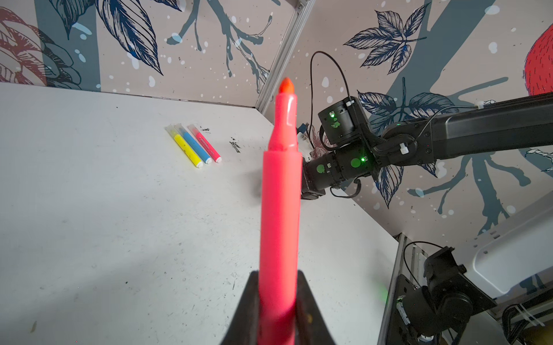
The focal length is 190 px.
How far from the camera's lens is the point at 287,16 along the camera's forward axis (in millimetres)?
715

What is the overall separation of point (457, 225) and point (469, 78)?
368mm

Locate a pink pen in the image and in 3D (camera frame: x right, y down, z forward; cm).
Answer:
[279, 209], at (0.2, 1.3, 6.8)

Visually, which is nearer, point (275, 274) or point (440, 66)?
point (275, 274)

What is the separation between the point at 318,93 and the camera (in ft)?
2.42

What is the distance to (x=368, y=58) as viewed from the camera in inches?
24.11

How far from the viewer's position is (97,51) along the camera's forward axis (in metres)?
0.44

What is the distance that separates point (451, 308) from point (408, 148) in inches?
9.33

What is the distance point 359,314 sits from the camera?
1.112ft

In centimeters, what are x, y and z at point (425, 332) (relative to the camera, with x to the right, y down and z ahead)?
(26.1, 26.8, 33.9)

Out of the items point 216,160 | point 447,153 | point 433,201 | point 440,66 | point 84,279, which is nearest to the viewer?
point 84,279

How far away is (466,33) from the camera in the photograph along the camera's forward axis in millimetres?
473

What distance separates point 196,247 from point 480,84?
28.01 inches

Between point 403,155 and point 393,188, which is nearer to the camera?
point 403,155

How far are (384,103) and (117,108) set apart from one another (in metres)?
0.71

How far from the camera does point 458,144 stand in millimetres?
258

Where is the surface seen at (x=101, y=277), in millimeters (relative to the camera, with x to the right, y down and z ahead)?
(-195, 114, 217)

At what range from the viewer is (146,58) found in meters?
0.51
